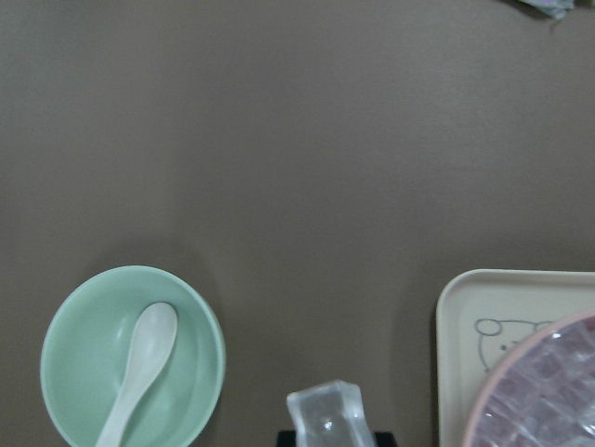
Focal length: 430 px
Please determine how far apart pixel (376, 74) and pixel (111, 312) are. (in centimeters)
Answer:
29.1 centimeters
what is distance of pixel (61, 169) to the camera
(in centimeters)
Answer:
39.3 centimeters
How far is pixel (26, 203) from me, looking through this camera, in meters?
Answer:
0.393 meters
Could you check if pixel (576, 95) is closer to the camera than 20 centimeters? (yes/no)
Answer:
No
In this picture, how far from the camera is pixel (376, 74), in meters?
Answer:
0.365 meters
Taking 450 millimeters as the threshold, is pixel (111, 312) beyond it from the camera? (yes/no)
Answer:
No
